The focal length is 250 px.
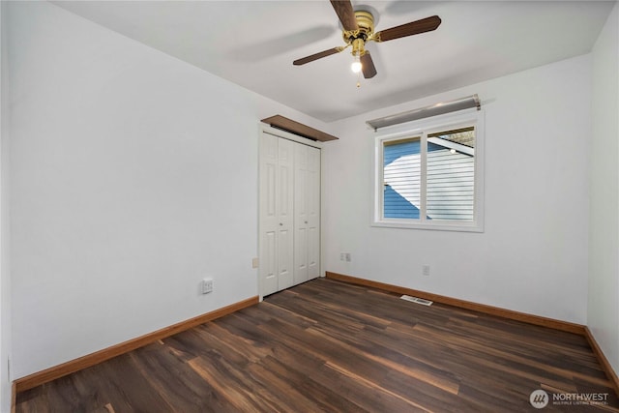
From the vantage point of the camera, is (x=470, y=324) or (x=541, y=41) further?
(x=470, y=324)

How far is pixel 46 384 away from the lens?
5.28 feet

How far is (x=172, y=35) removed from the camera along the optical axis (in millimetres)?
1990

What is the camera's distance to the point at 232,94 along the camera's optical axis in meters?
2.74

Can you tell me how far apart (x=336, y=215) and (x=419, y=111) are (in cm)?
183

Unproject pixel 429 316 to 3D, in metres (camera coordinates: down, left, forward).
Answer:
(1.15, -1.25, 2.59)

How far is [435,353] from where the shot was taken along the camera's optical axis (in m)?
1.95

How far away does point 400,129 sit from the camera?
10.9 ft

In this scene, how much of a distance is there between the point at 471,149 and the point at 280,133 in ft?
7.57

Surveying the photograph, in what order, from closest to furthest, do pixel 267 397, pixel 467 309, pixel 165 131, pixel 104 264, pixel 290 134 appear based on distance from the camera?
pixel 267 397, pixel 104 264, pixel 165 131, pixel 467 309, pixel 290 134

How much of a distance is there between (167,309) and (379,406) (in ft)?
6.15

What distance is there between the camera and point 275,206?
327 cm

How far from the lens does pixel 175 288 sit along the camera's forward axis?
229cm

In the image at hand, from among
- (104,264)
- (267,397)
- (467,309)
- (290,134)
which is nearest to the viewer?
(267,397)

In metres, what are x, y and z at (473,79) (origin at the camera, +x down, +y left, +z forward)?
(-1.36, -1.76, 2.68)

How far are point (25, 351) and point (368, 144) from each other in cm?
380

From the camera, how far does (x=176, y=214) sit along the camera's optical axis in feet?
7.52

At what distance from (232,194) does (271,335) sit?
148 centimetres

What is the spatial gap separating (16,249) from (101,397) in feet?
3.44

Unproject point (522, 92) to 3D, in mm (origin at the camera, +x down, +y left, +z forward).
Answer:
(-1146, -2141, 2500)

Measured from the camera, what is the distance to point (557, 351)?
1.97 m

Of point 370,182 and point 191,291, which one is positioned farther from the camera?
point 370,182

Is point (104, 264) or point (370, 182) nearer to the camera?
point (104, 264)
